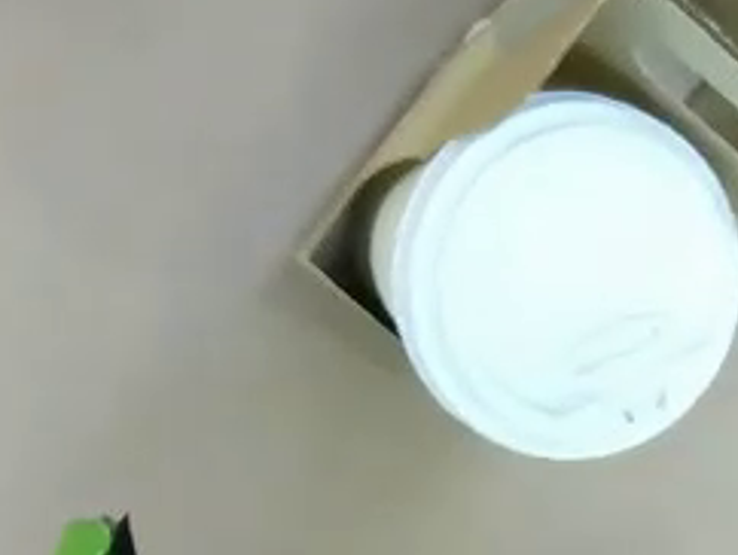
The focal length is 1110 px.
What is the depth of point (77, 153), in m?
0.419
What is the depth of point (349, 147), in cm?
43.4
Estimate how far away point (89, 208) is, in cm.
42.0
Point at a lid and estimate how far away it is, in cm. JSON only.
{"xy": [568, 245], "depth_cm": 26.9}
